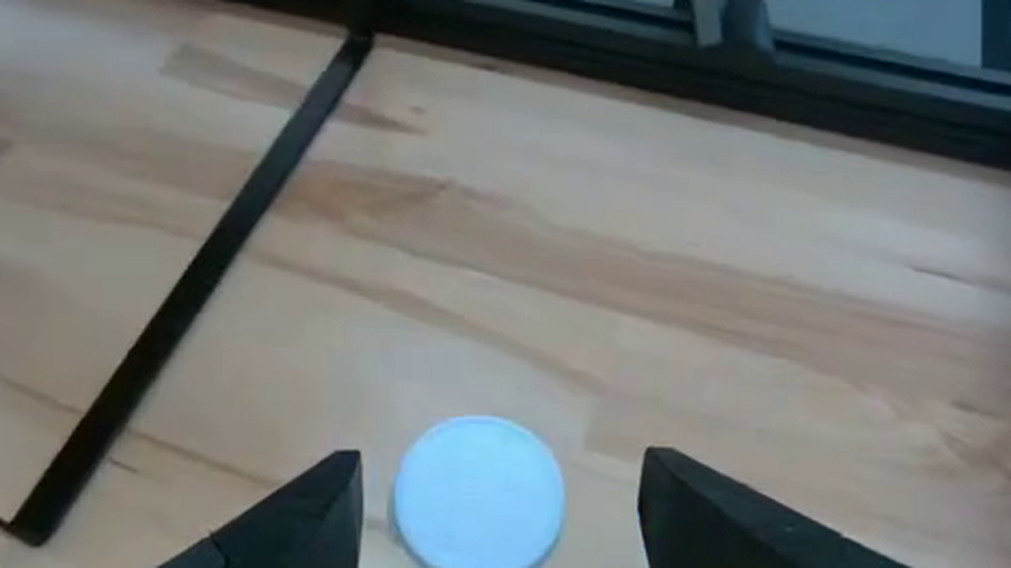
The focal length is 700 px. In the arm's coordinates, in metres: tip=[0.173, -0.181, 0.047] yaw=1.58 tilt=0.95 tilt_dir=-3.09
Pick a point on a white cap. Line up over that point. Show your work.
White cap: pixel (480, 482)
Where the gripper would land: (508, 495)
Error right in the picture ≈ -0.005 m
Error up in the picture ≈ 0.002 m
Picture right, in the arm's axes = (cos(yaw), sin(yaw)) = (cos(1.58), sin(1.58)) = (-0.009, 1.000)
Picture up, in the arm's axes = (-sin(yaw), cos(yaw)) = (-1.000, -0.009)
Move = error right · picture right + error up · picture up = -0.005 · (-0.009, 1.000) + 0.002 · (-1.000, -0.009) = (-0.002, -0.005) m
Goal = tip + move = (0.173, -0.181) + (-0.002, -0.005) = (0.171, -0.186) m
Distance to move = √((-0.002)² + (-0.005)²) = 0.005 m
Already lined up (within 0.02 m)? 0.005 < 0.02, so yes
